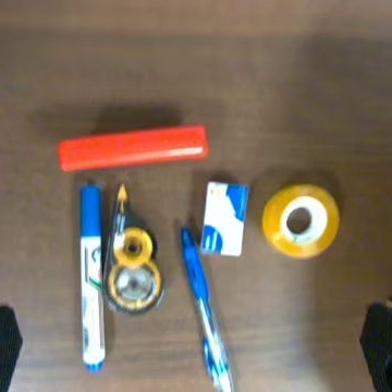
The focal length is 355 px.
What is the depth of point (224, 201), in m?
0.270
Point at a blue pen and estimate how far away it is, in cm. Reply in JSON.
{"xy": [201, 299], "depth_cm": 27.7}
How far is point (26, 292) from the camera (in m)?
0.277
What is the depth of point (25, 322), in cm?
27.7
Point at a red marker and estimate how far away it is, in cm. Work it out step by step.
Pixel: (132, 149)
Endpoints: (57, 156), (207, 140)
Apparent span = sqrt((207 - 57)^2 + (156 - 140)^2) = 151 px
Real span: about 10.5 cm
Depth = focal length * real span / apparent span = 355 * 10.5 / 151 = 24.7 cm
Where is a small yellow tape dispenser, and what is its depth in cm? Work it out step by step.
Pixel: (132, 270)
Endpoints: (132, 210), (132, 314)
Apparent span = 314 - 210 = 104 px
Real span: about 8.1 cm
Depth = focal length * real span / apparent span = 355 * 8.1 / 104 = 27.6 cm
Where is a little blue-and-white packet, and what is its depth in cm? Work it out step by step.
Pixel: (225, 218)
Endpoints: (220, 254), (228, 182)
Apparent span = sqrt((228 - 220)^2 + (254 - 182)^2) = 72 px
Real span: about 5.5 cm
Depth = focal length * real span / apparent span = 355 * 5.5 / 72 = 27.1 cm
